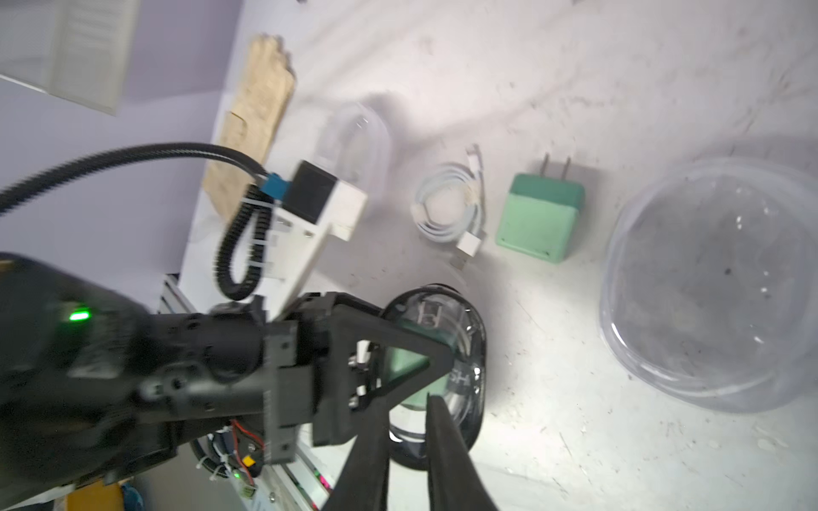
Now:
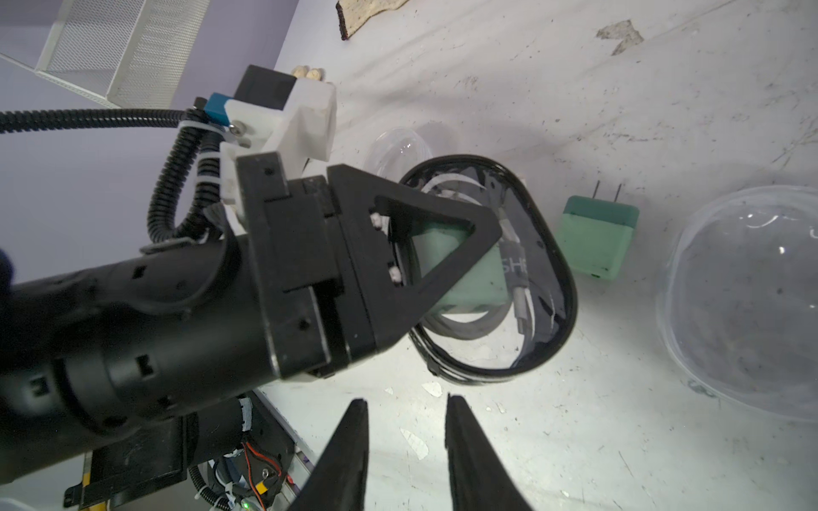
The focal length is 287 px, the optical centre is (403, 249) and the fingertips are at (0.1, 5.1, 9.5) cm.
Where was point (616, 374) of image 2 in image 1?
[561, 358]
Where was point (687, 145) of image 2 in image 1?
[645, 108]
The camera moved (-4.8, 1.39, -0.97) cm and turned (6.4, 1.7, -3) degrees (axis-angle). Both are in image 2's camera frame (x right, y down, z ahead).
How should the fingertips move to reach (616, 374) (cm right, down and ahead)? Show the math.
Same point in image 1: (561, 358)
Lens distortion: small
Corrected for the turn = (561, 358) rotated by (-6.4, -1.7, 3) degrees = (551, 403)
Parallax in x = 551 - 616 = -65 px
Pixels from centre = 551 - 403 = 148 px
Depth = (focal length * move right - pixels from centre * move ahead) / parallax = (287 * (-4.8) - 148 * (-0.97)) / (-65) = (-1377.6 - (-143.56)) / (-65) = -1234.04 / (-65) = 19.0 cm
Right of the camera: about 14.1 cm
Down from the camera: about 7.8 cm
Offset = (right, down, depth) - fingertips = (14.1, 7.8, 19.0) - (0.1, 5.1, 9.5) = (14.0, 2.7, 9.5) cm
Between the fingers? no
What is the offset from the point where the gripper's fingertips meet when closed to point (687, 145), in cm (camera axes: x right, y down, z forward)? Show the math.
Same point in image 1: (645, 108)
Lens distortion: small
Corrected for the turn = (645, 108) rotated by (-6.4, -1.7, 3) degrees = (627, 160)
Parallax in x = 627 - 687 = -60 px
Pixels from centre = 627 - 403 = 224 px
Depth = (focal length * move right - pixels from centre * move ahead) / parallax = (287 * (-4.8) - 224 * (-0.97)) / (-60) = (-1377.6 - (-217.28)) / (-60) = -1160.32 / (-60) = 19.3 cm
Right of the camera: about 19.2 cm
Down from the camera: about -6.5 cm
Offset = (right, down, depth) - fingertips = (19.2, -6.5, 19.3) - (0.1, 5.1, 9.5) = (19.1, -11.6, 9.8) cm
Between the fingers? no
